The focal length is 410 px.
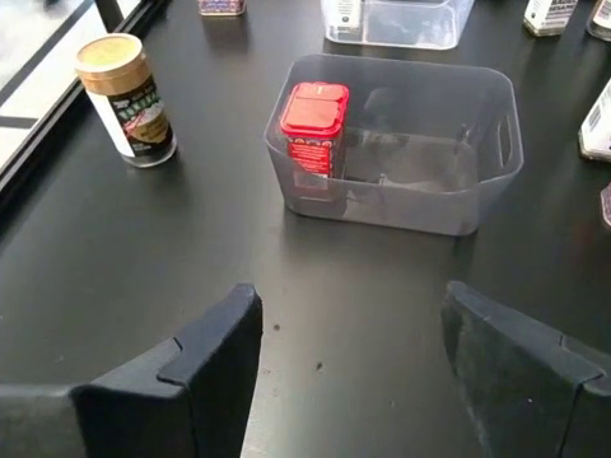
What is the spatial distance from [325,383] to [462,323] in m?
0.223

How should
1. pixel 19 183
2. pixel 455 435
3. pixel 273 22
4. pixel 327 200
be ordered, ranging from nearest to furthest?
pixel 455 435
pixel 327 200
pixel 19 183
pixel 273 22

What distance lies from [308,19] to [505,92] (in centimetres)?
35.0

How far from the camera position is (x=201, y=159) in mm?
436

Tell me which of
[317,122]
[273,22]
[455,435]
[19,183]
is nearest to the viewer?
[455,435]

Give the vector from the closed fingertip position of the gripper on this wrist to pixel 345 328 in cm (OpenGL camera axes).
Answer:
(1.9, -5.7, -20.8)

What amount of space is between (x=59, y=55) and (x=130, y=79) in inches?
91.52

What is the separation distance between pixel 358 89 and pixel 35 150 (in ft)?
1.130

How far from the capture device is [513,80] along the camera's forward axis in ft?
1.621

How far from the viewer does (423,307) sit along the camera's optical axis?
1.063 feet

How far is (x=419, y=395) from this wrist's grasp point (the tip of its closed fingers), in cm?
21.2

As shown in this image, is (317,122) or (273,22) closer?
(317,122)

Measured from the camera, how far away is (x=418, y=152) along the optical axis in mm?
421

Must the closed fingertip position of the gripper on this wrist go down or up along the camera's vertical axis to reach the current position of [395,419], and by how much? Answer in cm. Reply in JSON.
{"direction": "down", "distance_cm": 10.9}

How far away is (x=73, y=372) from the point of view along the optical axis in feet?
1.010

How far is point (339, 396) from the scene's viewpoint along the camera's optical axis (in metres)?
0.288

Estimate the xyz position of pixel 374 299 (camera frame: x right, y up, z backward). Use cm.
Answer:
(5.6, -5.7, -33.0)

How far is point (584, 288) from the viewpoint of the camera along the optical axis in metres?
0.327

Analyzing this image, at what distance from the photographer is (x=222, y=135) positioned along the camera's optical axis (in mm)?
456

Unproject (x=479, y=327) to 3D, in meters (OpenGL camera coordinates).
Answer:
(0.036, -0.020, -0.083)

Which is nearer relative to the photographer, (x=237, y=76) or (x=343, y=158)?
(x=343, y=158)

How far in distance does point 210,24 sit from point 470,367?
0.632m

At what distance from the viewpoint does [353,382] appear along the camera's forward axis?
0.293m

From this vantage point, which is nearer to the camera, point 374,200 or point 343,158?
point 374,200

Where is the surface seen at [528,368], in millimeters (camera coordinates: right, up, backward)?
(38, -23, -68)

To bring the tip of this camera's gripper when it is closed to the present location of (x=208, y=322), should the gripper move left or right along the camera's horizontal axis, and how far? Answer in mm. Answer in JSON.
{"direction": "left", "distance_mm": 31}

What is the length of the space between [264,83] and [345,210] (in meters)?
0.238
